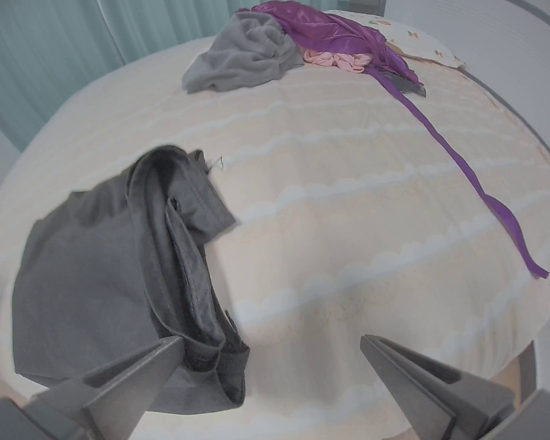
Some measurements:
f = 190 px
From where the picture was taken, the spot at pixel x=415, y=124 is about 0.23 metres away.
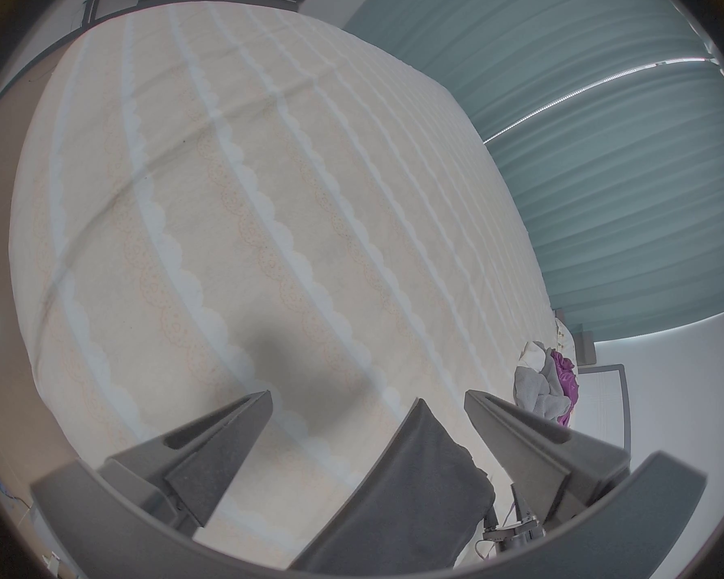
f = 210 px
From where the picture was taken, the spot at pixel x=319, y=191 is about 0.19 metres away.
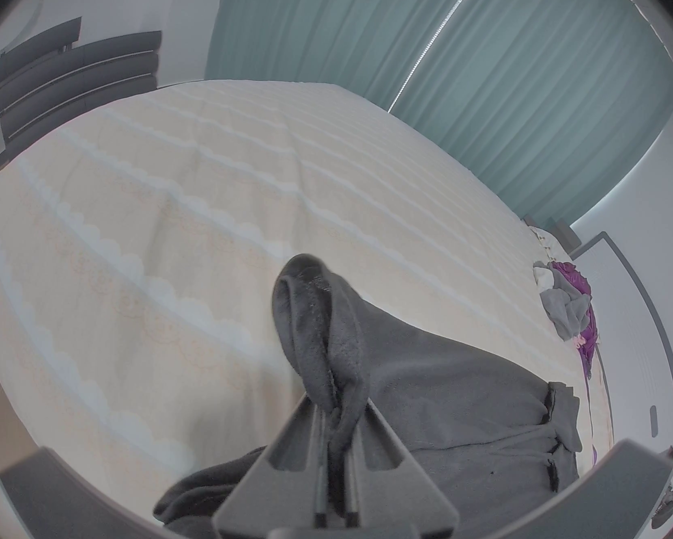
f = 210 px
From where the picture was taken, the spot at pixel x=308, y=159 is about 0.27 metres away.
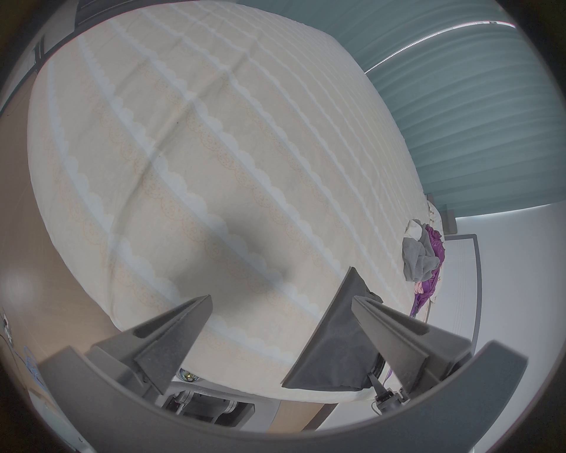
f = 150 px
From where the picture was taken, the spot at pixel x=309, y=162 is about 0.22 metres away.
